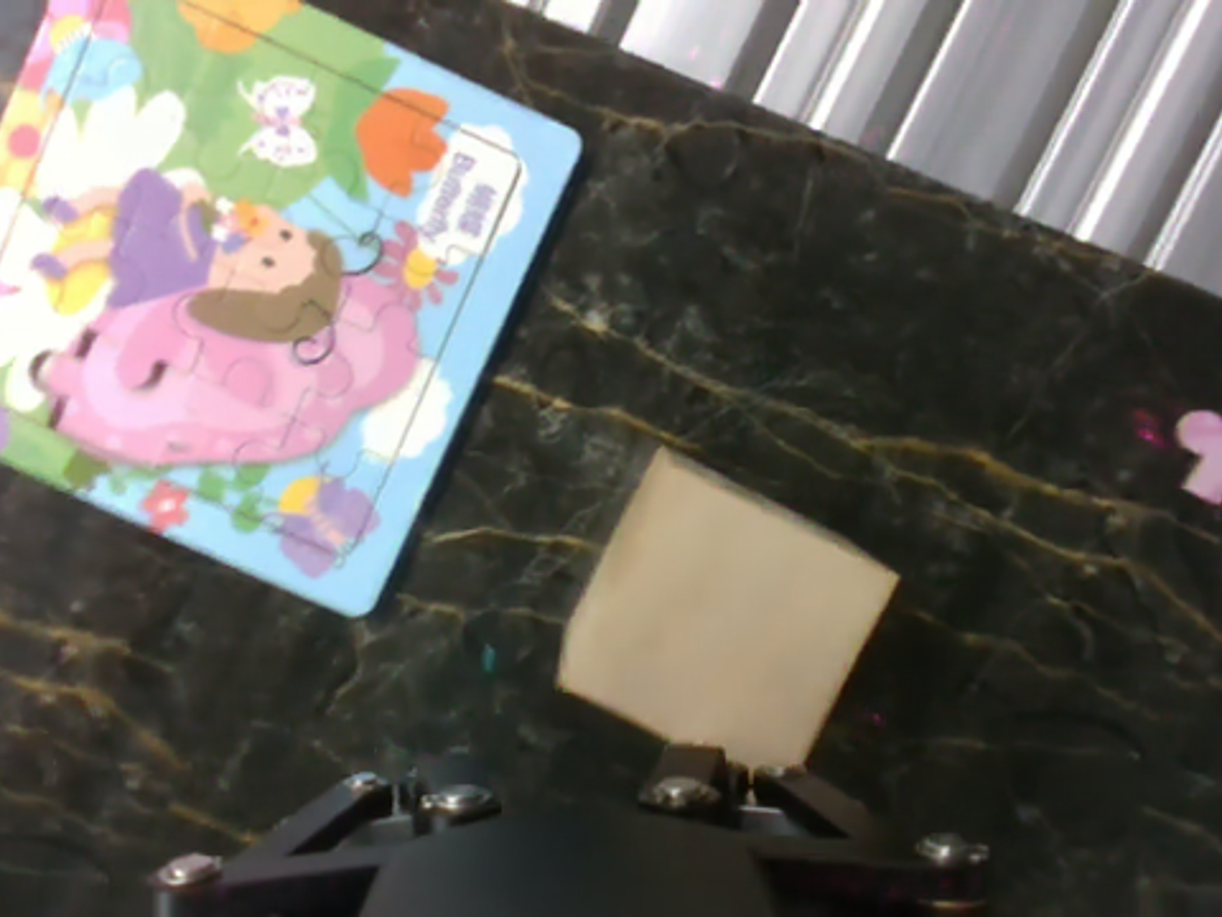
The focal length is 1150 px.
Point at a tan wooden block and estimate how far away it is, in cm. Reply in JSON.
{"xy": [731, 602], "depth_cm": 26.8}
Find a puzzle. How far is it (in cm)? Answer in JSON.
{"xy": [258, 215], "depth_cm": 31.9}
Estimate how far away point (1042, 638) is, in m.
0.329
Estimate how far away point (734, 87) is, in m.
0.322
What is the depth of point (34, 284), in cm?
32.1
